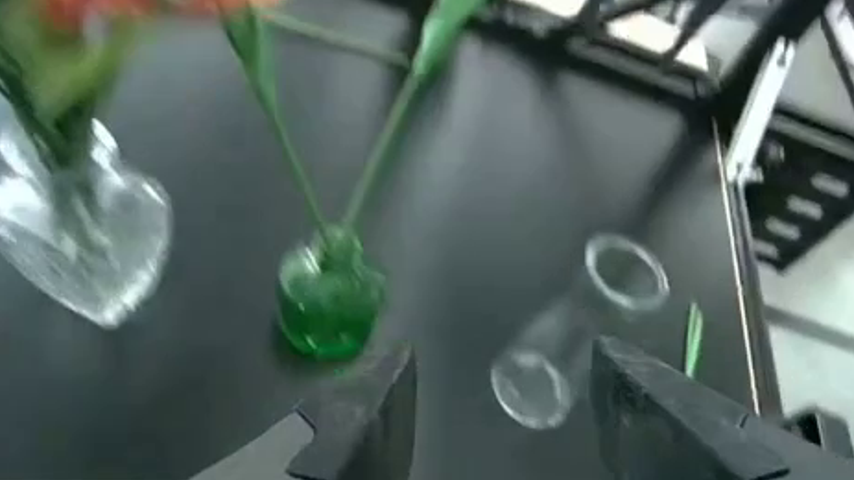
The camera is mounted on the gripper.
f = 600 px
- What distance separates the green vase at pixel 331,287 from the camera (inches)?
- 14.4 in.
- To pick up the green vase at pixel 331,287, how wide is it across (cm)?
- 6.6 cm.
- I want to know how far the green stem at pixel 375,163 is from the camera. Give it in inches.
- 20.1 in.
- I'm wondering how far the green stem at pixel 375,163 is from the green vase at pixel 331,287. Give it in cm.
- 17.5 cm.
